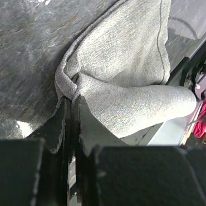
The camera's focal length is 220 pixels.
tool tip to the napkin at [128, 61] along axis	0.055 metres
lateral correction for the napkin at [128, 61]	right
